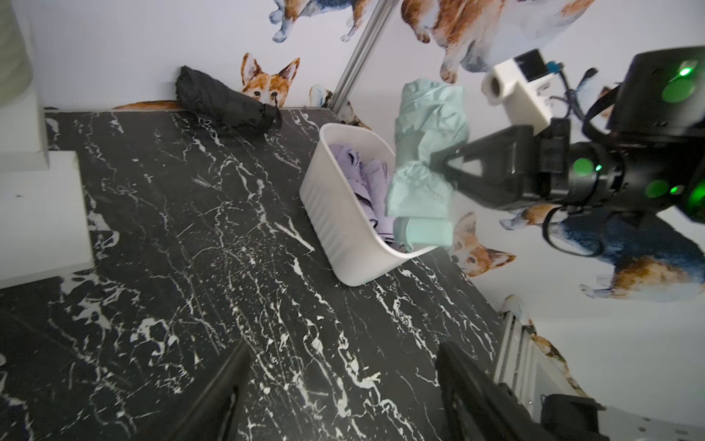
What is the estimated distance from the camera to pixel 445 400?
0.292 feet

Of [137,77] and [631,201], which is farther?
[137,77]

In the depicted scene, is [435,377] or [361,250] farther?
[435,377]

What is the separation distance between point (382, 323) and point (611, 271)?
46.9 centimetres

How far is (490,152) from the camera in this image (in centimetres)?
22.8

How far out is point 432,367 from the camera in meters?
0.412

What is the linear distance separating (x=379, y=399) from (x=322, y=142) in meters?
0.350

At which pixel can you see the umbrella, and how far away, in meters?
[426, 126], 0.247 meters

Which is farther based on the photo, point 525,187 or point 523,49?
point 523,49

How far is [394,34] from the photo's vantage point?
24.31 inches

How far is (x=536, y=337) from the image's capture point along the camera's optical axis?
1.953 feet

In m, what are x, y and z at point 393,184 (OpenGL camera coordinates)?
(0.050, 0.030, -0.253)

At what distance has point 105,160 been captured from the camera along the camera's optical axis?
330 millimetres

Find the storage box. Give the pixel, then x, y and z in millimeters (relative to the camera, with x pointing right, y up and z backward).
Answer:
(335,221), at (-14, -9, -376)

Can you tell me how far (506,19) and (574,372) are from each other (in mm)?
735

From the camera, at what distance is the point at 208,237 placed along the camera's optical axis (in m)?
0.342

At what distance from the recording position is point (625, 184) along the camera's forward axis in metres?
0.199

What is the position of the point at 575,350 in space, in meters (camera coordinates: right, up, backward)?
(0.521, -0.286, -0.554)

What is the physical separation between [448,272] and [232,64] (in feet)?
2.018
